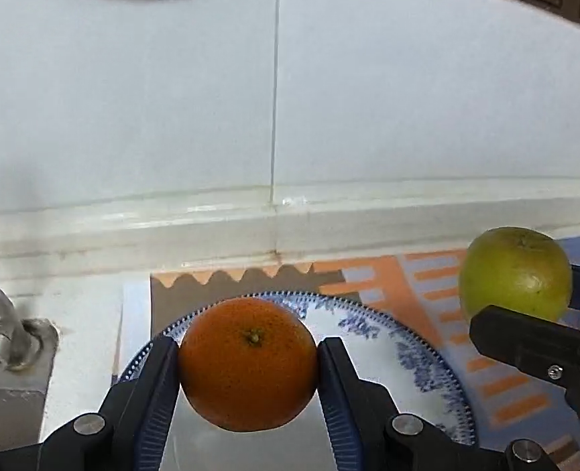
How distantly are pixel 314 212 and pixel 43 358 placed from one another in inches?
9.88

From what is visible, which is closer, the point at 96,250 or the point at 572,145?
the point at 96,250

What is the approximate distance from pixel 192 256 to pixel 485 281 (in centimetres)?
25.4

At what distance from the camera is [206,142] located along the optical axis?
0.308m

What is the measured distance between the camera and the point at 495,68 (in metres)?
0.326

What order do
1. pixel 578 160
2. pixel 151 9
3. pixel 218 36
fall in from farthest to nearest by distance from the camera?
pixel 578 160 → pixel 218 36 → pixel 151 9

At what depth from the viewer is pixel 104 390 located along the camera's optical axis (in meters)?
0.234

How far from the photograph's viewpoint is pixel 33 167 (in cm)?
27.9

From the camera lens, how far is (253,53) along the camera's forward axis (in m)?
0.277

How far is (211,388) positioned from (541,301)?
0.392 feet

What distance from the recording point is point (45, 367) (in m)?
0.252

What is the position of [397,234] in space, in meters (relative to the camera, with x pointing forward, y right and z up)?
(0.385, 0.103, 0.001)

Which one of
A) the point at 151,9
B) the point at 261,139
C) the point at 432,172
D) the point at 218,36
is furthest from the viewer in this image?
the point at 432,172

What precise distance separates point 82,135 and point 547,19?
0.435 m

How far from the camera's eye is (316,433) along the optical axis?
221mm

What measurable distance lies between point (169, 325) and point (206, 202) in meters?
0.112

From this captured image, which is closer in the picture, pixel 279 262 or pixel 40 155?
pixel 40 155

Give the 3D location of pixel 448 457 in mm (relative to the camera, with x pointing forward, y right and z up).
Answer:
(67, 31, -42)

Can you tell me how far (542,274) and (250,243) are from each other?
9.99 inches

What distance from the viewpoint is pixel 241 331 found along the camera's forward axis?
10.3 centimetres

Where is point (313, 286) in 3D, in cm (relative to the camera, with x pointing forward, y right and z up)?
(32.6, 1.9, -4.0)

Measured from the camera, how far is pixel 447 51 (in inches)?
12.11

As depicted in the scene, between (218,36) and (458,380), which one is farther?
(218,36)
